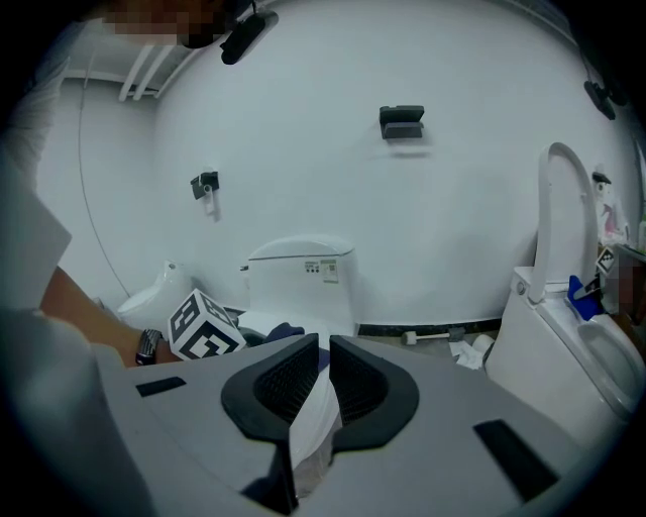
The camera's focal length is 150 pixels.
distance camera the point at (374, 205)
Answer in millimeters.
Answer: 617 mm
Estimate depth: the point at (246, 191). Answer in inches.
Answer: 29 in
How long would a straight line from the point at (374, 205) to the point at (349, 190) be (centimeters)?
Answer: 13 cm
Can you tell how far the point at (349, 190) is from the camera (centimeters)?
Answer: 62 cm
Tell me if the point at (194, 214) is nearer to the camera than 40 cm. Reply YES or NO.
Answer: NO
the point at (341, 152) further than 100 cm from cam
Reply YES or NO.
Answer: NO
